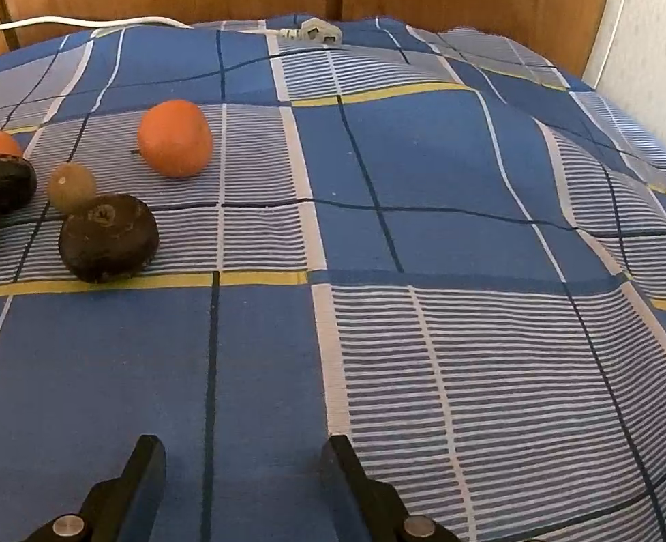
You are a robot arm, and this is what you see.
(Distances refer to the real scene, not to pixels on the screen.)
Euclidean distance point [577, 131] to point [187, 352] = 15.4 in.
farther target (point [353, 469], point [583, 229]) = Point [583, 229].
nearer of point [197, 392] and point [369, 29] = Point [197, 392].
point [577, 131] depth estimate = 13.3 in.
